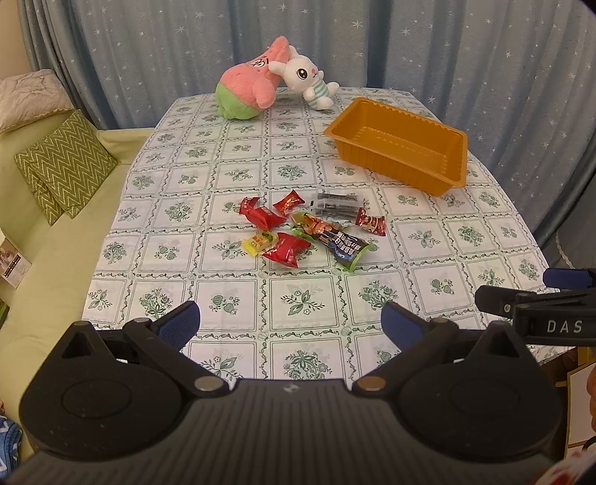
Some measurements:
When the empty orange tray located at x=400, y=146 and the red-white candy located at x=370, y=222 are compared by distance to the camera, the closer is the red-white candy.
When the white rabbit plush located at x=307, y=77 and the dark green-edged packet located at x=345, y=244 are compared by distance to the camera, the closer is the dark green-edged packet.
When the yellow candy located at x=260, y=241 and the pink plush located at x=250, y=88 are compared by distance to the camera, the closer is the yellow candy.
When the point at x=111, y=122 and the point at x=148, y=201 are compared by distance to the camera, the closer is the point at x=148, y=201.
